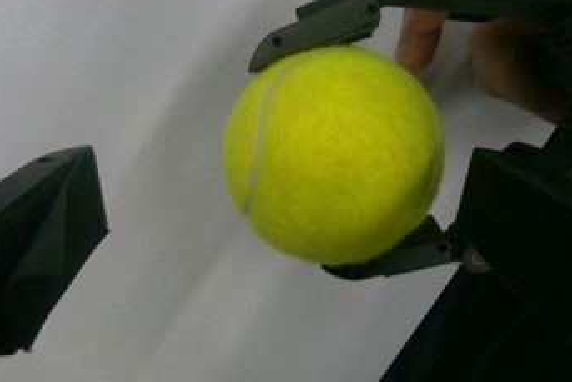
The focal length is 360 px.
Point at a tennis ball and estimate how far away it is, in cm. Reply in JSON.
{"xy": [334, 139], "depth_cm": 8.8}
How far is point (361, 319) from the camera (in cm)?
21.1
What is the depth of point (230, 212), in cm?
19.6
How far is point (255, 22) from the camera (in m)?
0.184
